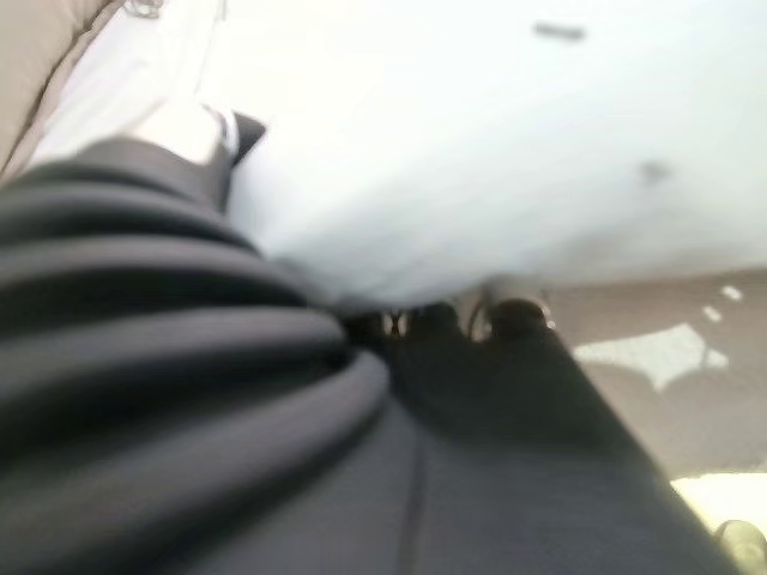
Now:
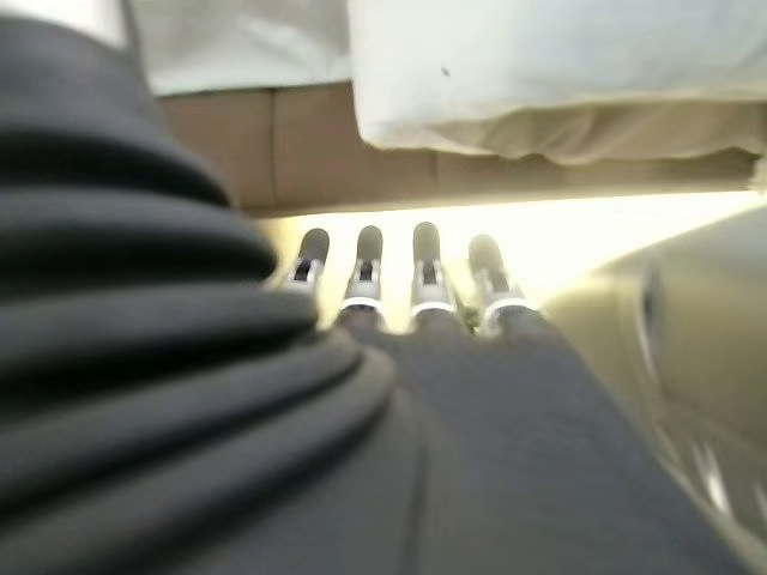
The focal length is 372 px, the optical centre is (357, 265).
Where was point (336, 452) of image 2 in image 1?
moved
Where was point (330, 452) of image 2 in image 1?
moved
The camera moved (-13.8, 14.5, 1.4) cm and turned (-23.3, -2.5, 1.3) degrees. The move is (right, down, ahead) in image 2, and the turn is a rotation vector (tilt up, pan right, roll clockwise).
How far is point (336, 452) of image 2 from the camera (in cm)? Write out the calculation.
Match in image 1: it moved, so can't triangulate
Depth by eye ~ 5.5 cm
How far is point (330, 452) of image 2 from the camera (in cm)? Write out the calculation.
Match in image 1: it moved, so can't triangulate
Depth by eye ~ 5.4 cm
